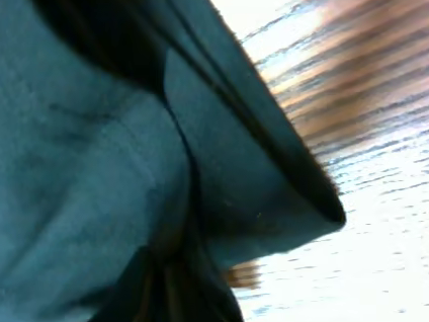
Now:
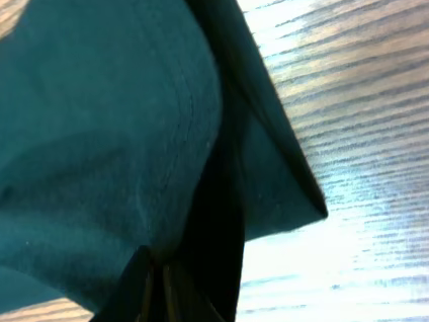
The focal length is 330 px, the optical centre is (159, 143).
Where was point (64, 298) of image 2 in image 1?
out of view
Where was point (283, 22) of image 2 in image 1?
out of view
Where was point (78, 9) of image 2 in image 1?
out of view
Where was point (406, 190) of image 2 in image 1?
out of view
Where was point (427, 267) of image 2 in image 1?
out of view
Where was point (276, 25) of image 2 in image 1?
out of view
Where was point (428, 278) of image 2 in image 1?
out of view
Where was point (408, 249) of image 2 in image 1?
out of view
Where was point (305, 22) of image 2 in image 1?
out of view
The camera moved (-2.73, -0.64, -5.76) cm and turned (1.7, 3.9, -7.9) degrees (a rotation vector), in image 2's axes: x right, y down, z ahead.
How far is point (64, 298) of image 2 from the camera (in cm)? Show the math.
In image 1: out of view, so can't triangulate
Depth: about 24.1 cm
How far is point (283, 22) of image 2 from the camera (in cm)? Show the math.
In image 1: out of view, so can't triangulate
Depth: about 12.9 cm
